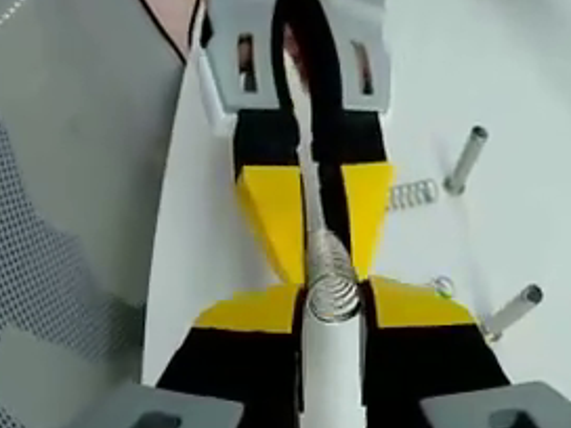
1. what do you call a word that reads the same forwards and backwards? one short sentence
it's called a palindrome.
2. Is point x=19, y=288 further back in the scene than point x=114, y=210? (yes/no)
No.
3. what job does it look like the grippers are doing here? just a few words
fitting a spring onto a part
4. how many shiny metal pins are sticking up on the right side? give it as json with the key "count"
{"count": 2}
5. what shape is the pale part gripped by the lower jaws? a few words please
a long, straight cylinder
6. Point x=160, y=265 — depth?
Around 0.268 meters.
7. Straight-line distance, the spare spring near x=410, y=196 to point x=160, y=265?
Around 0.171 meters.
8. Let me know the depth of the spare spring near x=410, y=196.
Around 0.300 meters.
